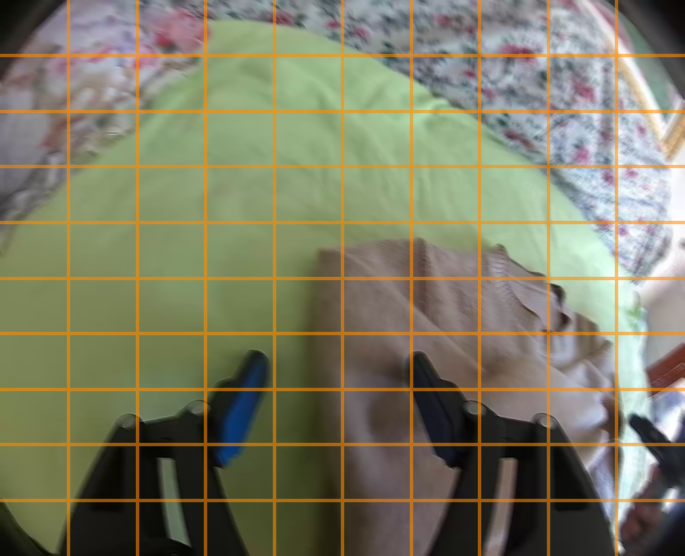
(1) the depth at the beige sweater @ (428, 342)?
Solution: 13.5cm, roughly.
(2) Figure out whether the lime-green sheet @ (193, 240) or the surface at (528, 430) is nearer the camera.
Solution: The surface at (528, 430), I think.
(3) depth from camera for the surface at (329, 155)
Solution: I'd estimate 19.9cm.
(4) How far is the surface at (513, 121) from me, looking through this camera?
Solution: The surface at (513, 121) sits about 22.0cm away.
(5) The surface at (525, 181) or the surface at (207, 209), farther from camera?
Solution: Probably the surface at (525, 181).
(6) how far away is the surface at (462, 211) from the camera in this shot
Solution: The depth is 23.9cm.
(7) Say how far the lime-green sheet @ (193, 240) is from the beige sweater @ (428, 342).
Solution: Around 14.8cm.
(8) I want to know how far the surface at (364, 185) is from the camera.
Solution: I'd say 20.5cm.
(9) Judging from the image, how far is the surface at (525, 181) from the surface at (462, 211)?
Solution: Best guess: 14.0cm.
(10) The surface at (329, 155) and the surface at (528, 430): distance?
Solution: 22.0cm or so.
